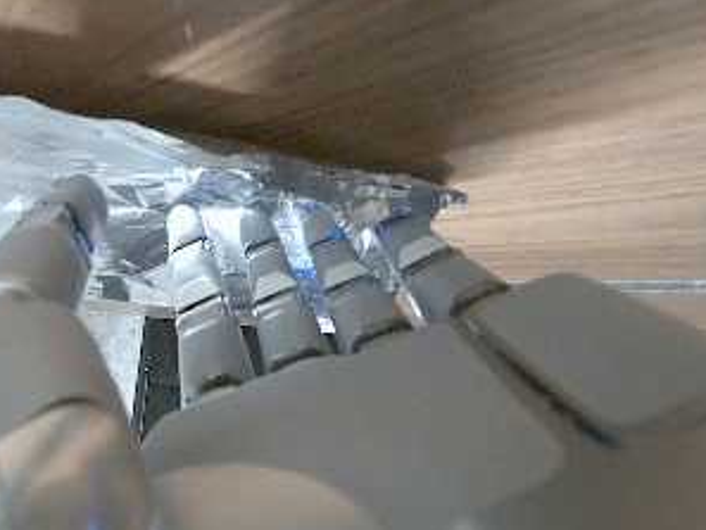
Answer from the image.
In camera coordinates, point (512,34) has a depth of 0.12 meters.
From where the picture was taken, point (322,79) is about 0.14 meters away.
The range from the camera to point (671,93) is 0.14 meters.
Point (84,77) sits 0.15 meters from the camera.
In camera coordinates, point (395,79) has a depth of 0.14 meters.
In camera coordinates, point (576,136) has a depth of 0.16 meters.
